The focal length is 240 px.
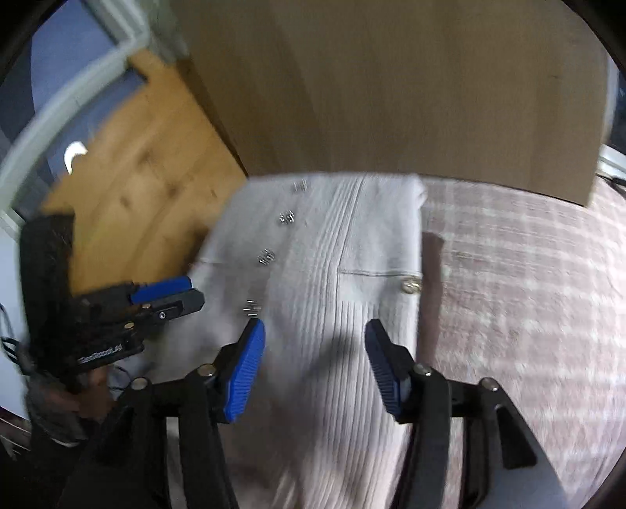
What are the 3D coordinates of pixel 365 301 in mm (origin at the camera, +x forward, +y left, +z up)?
(142, -31, -26)

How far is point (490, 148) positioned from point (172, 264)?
50.7cm

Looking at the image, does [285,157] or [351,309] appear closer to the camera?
[351,309]

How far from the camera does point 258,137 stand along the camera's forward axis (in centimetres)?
38.8

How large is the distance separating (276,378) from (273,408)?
0.066ft

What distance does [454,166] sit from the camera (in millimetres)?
264

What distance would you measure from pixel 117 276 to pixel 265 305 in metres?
0.300

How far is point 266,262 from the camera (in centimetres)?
18.1

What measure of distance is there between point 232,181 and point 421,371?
1.449 feet

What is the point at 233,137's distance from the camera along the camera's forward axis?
40.1 centimetres

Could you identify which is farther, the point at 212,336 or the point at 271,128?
the point at 271,128

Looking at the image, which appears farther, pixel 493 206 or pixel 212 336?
pixel 493 206

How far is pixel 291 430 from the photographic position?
115 millimetres

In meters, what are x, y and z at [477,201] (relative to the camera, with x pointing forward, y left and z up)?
(0.227, -0.188, 0.065)

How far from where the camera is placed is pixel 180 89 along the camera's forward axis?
28.6 centimetres

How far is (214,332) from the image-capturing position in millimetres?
169

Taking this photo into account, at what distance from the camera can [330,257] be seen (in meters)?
0.162
